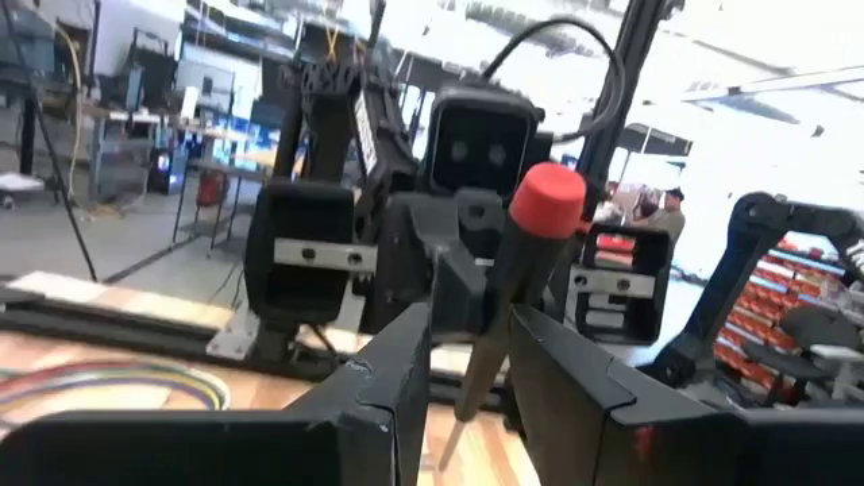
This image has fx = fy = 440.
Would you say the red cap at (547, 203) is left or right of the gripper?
Right, no doubt.

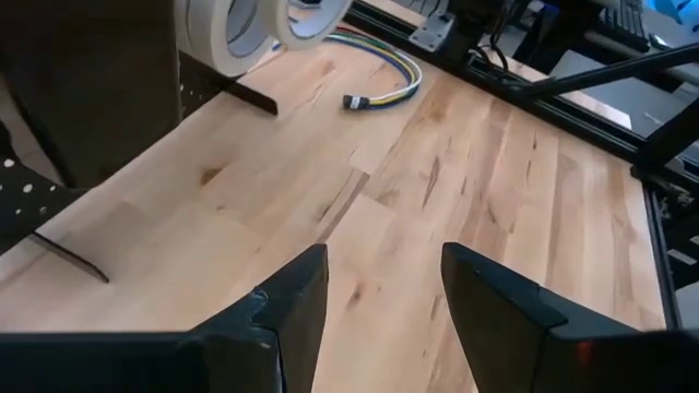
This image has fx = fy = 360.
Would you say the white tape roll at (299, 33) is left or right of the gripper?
Left, no doubt.

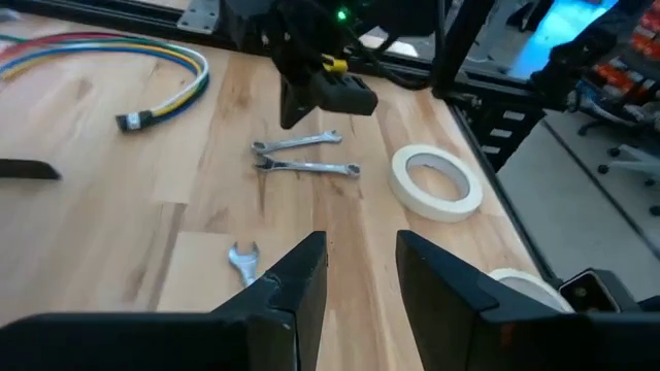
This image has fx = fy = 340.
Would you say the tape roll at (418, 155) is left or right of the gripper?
Right, no doubt.

